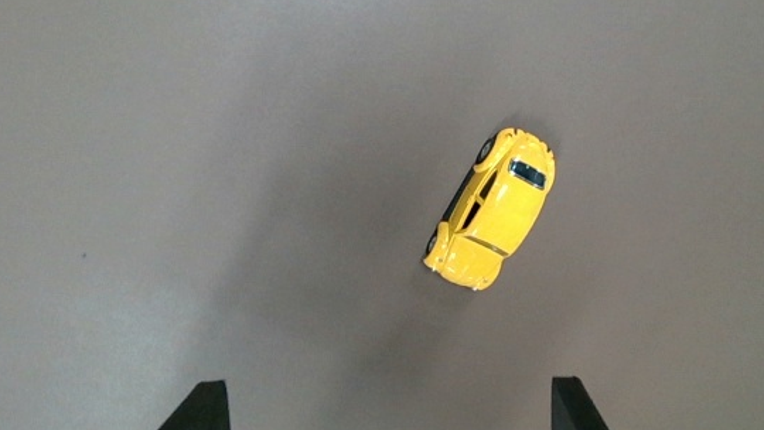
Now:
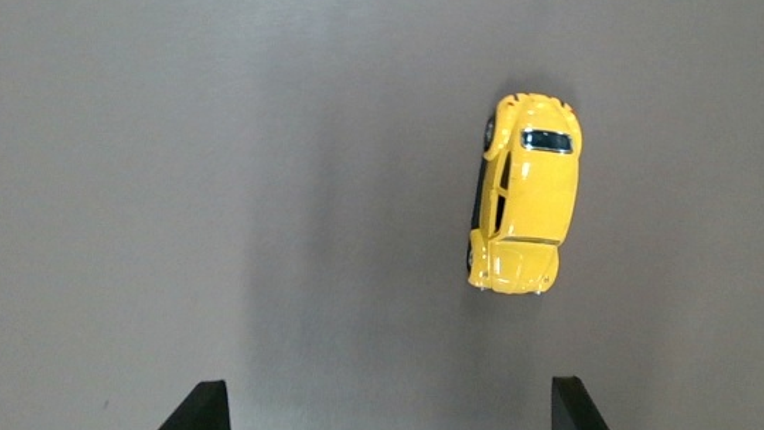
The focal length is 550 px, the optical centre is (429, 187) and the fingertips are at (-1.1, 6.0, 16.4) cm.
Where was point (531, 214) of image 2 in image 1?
[495, 225]
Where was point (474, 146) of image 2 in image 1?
[469, 156]
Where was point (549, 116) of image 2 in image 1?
[535, 155]
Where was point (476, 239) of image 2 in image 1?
[442, 230]
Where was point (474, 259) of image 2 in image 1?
[435, 245]
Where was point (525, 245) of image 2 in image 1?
[481, 247]
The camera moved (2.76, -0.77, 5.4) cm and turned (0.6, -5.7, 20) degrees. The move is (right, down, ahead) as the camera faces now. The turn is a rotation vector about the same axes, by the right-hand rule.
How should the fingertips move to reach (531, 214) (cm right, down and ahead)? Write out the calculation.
In image 1: (495, 225)
Lens distortion: small
With the camera's turn undone = (495, 225) rotated by (-0.6, 5.7, -20) degrees = (561, 197)
Disparity in x = 561 - 531 = 30 px
Pixels from centre = 561 - 429 = 132 px
Depth = (focal length * move right - pixels from centre * move ahead) / disparity = (550 * 2.76 - 132 * 5.4) / 30 = (1518 - 712.8) / 30 = 805.2 / 30 = 26.8 cm
Right of the camera = (x - centre x) * depth / focal length = (531 - 429) * 26.8 / 550 = 5.0 cm
Down from the camera = (y - centre y) * depth / focal length = (214 - 187) * 26.8 / 550 = 1.3 cm
Offset = (right, down, depth) - fingertips = (5.0, 1.3, 26.8) - (-1.1, 6.0, 16.4) = (6.1, -4.7, 10.4) cm
Between the fingers? no
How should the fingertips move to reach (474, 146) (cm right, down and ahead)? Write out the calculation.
In image 1: (469, 156)
Lens distortion: small
With the camera's turn undone = (469, 156) rotated by (-0.6, 5.7, -20) degrees = (511, 140)
Disparity in x = 511 - 474 = 37 px
Pixels from centre = 511 - 429 = 82 px
Depth = (focal length * move right - pixels from centre * move ahead) / disparity = (550 * 2.76 - 82 * 5.4) / 37 = (1518 - 442.8) / 37 = 1075.2 / 37 = 29.1 cm
Right of the camera = (x - centre x) * depth / focal length = (474 - 429) * 29.1 / 550 = 2.4 cm
Down from the camera = (y - centre y) * depth / focal length = (146 - 187) * 29.1 / 550 = -2.2 cm
Offset = (right, down, depth) - fingertips = (2.4, -2.2, 29.1) - (-1.1, 6.0, 16.4) = (3.5, -8.2, 12.7) cm
Between the fingers? no
